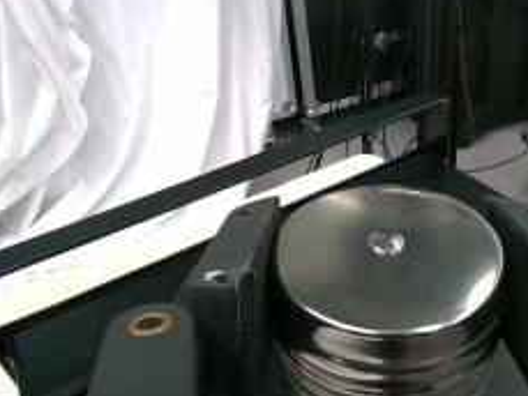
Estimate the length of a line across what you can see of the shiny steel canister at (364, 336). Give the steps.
Real size: about 3.3 cm
Edge pixels: (280, 336), (496, 336)
Size in the image = 496 - 280 = 216 px
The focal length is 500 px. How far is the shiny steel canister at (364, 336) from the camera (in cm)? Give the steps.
Distance = focal length * real size / size in the image = 500 * 3.3 / 216 = 7.6 cm
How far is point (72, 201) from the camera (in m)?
1.588
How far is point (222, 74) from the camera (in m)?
1.552
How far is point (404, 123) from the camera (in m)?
0.262
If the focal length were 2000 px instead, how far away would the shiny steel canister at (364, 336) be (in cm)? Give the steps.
Distance = focal length * real size / size in the image = 2000 * 3.3 / 216 = 30.6 cm
